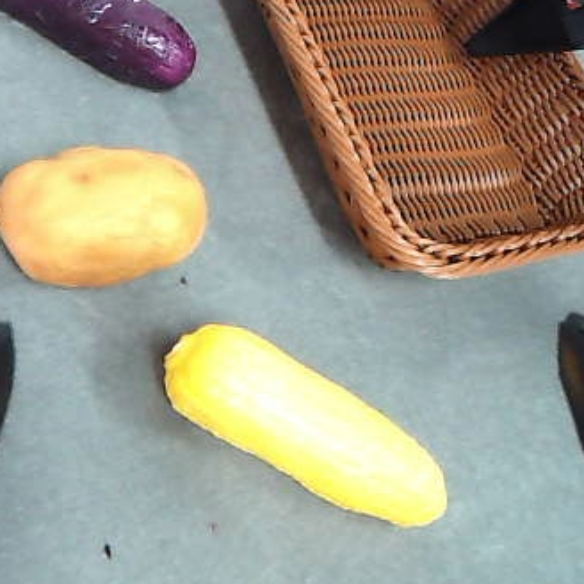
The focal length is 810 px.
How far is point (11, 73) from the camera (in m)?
0.423
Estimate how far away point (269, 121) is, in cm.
47.1
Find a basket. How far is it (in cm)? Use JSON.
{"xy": [472, 166], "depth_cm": 50.4}
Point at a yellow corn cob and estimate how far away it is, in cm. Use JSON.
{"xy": [243, 389], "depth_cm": 32.2}
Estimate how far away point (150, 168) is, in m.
0.354
